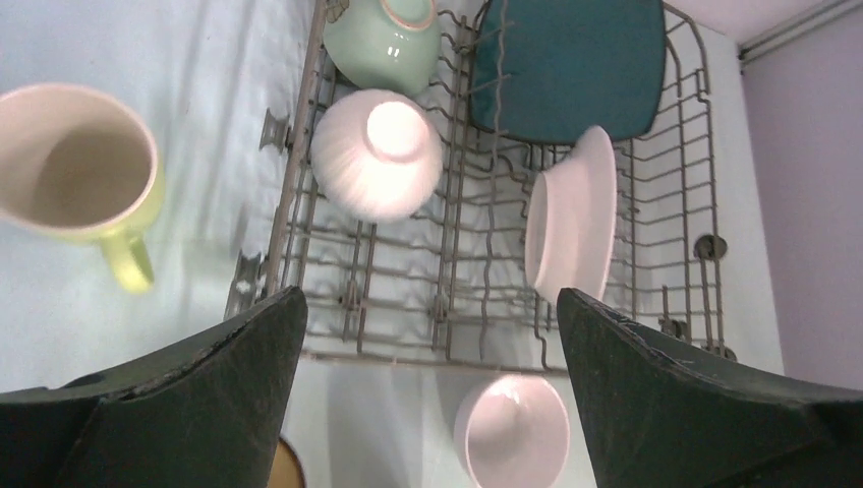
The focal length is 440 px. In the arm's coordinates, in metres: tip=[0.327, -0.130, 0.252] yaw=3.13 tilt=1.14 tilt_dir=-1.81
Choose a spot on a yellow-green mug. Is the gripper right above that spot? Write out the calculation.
Yellow-green mug: at (76, 168)
Going straight down, the gripper lands at: (306, 319)
Gap right in the picture: about -0.160 m
Gap up in the picture: about 0.096 m
Picture right, in the arm's axes = (cos(yaw), sin(yaw)) = (cos(3.13), sin(3.13)) = (-1.000, 0.012)
Picture up, in the arm's axes = (-sin(yaw), cos(yaw)) = (-0.012, -1.000)
Move = gap right * picture right + gap up * picture up = -0.160 * (-1.000, 0.012) + 0.096 * (-0.012, -1.000) = (0.159, -0.098) m
Goal = tip + move = (0.327, -0.130) + (0.159, -0.098) = (0.486, -0.228) m
Distance to move = sqrt(0.159^2 + (-0.098)^2) = 0.187 m
Lined up (within 0.02 m)? 0.187 >= 0.02, so no
